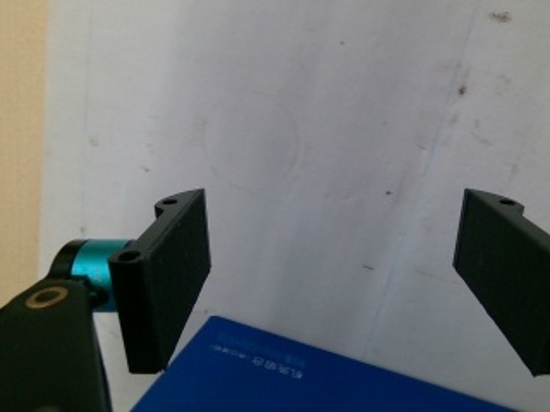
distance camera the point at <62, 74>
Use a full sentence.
Measured from the camera, the point at <62, 74> is 20.6 centimeters away.
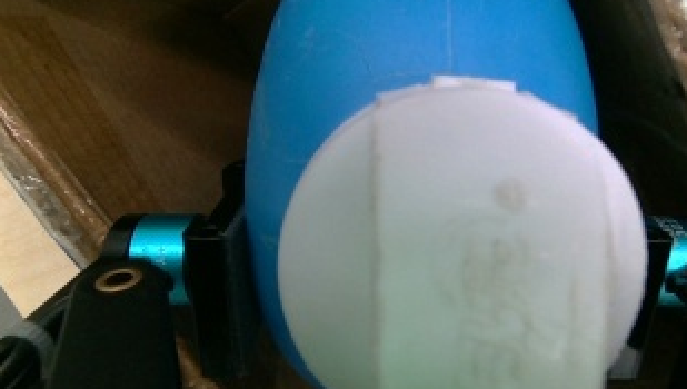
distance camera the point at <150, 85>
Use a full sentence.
Measured from the camera, the point at <150, 85> is 14.0 centimeters away.
